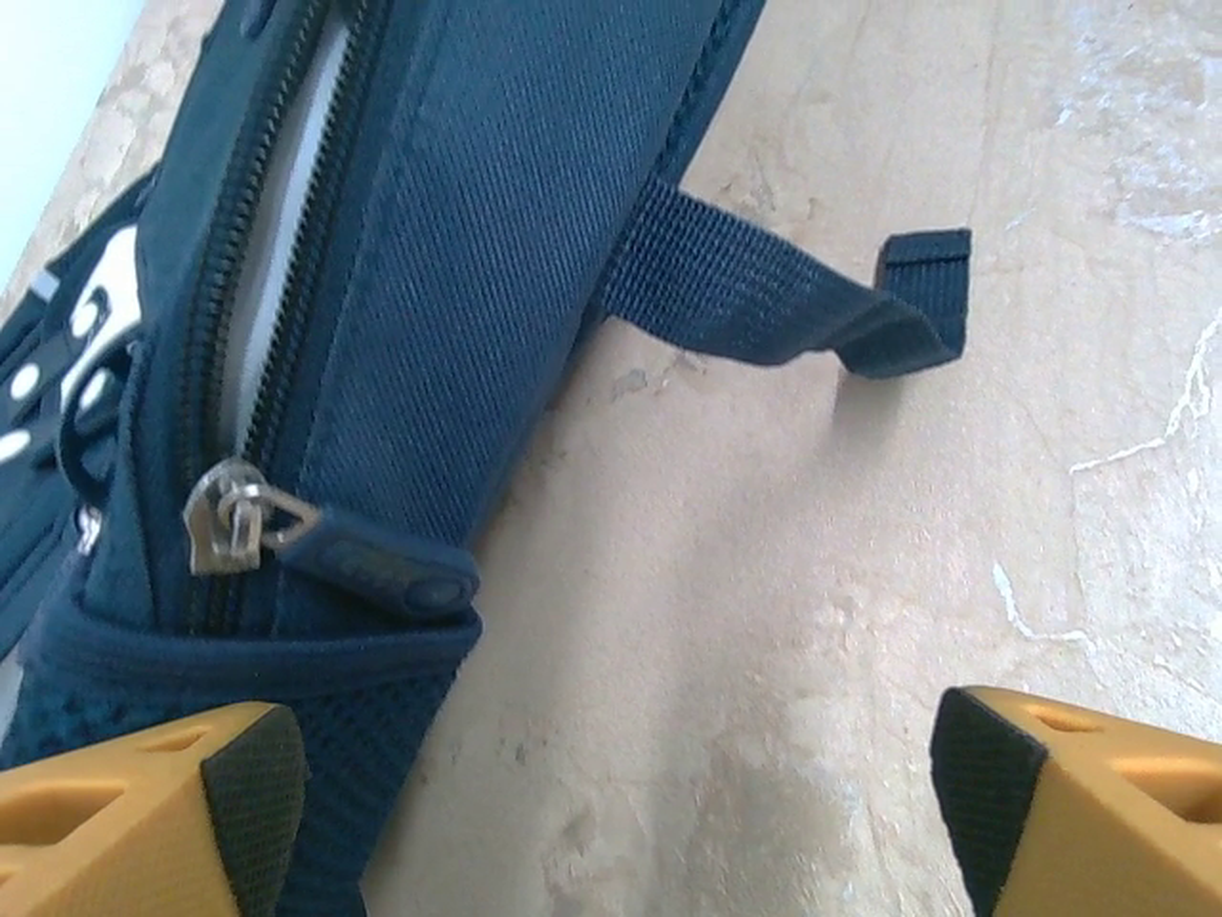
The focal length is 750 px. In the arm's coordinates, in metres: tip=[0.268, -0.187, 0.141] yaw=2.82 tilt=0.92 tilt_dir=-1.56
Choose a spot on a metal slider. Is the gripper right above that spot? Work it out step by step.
Metal slider: at (235, 518)
Going straight down, the gripper lands at: (794, 748)
Offset right in the picture ~ -0.055 m
Offset up in the picture ~ 0.030 m
Picture right, in the arm's axes = (cos(yaw), sin(yaw)) = (cos(2.82), sin(2.82)) = (-0.949, 0.316)
Picture up, in the arm's axes = (-sin(yaw), cos(yaw)) = (-0.316, -0.949)
Move = offset right * picture right + offset up * picture up = -0.055 * (-0.949, 0.316) + 0.030 * (-0.316, -0.949) = (0.043, -0.046) m
Goal = tip + move = (0.268, -0.187) + (0.043, -0.046) = (0.311, -0.233) m
Length of the move = sqrt(0.043**2 + (-0.046)**2) = 0.063 m
Lined up (within 0.02 m)? 0.063 >= 0.02, so no
